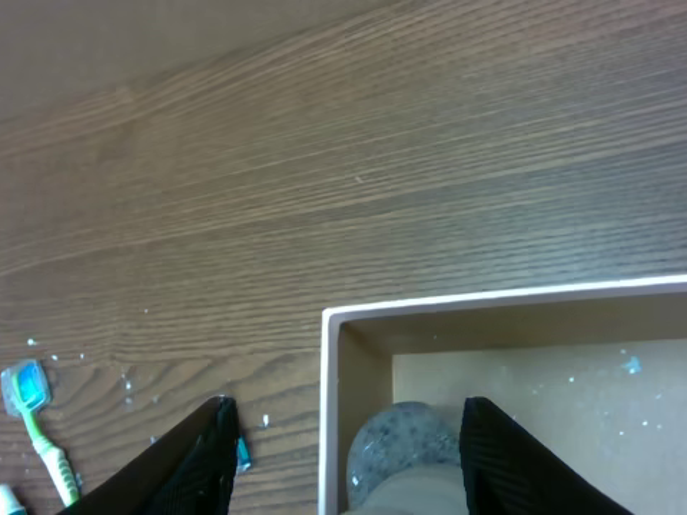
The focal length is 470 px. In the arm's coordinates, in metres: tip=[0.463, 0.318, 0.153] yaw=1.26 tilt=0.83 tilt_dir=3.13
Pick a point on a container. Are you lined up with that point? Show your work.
Container: at (641, 369)
Going straight down, the gripper lands at: (397, 427)
Gap right in the picture ≈ 0.098 m
Gap up in the picture ≈ 0.026 m
Picture right, in the arm's axes = (cos(yaw), sin(yaw)) = (cos(1.26), sin(1.26)) = (0.306, 0.952)
Picture up, in the arm's axes = (-sin(yaw), cos(yaw)) = (-0.952, 0.306)
Move = gap right × picture right + gap up × picture up = 0.098 × (0.306, 0.952) + 0.026 × (-0.952, 0.306) = (0.005, 0.101) m
Goal = tip + move = (0.463, 0.318) + (0.005, 0.101) = (0.468, 0.419) m
Distance to move = √(0.005² + 0.101²) = 0.101 m
Lined up (within 0.02 m)? 0.101 ≥ 0.02, so no
